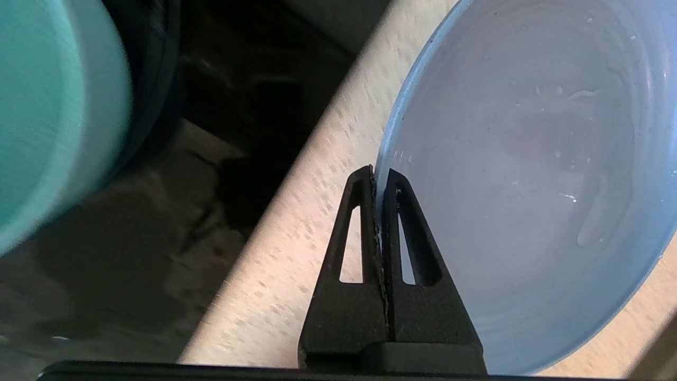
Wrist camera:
Estimate depth: the blue plate near x=529, y=159. [centimetres] Just the number.
=> 17.7
Range to point x=536, y=78 in centimetres? Just the number.
=> 16.0
Tell me how far into the scene point x=259, y=216 sits, measured from the camera. [centimetres] Just the number.
=> 16.1
What depth would a depth sensor at the camera report for point x=72, y=215 in centimetres? Just the number.
=> 14.4
Estimate, in the real 3D scene, the distance from point x=259, y=216 to point x=265, y=313. [centimetres] Just the number.
=> 5.1
how far away is the blue plate near x=529, y=159 from point x=72, y=215
[centimetres] Just the number.
=> 21.6
